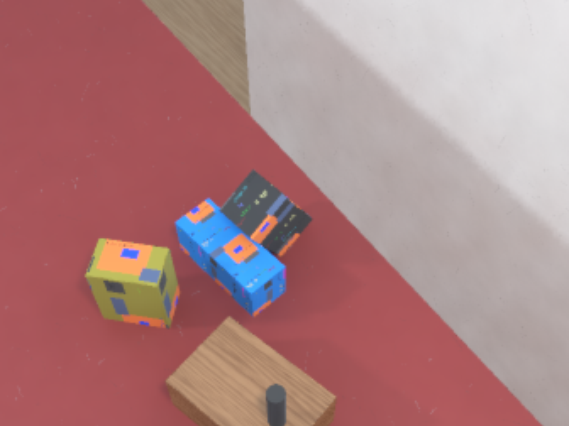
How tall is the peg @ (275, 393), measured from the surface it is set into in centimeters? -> About 5.5 cm.
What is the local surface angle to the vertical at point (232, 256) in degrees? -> About 90 degrees.
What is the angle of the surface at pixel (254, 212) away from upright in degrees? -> About 62 degrees.
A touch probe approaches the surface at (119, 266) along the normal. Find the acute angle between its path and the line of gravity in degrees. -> About 0 degrees.
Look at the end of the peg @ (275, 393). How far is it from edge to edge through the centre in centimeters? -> About 1.5 cm.
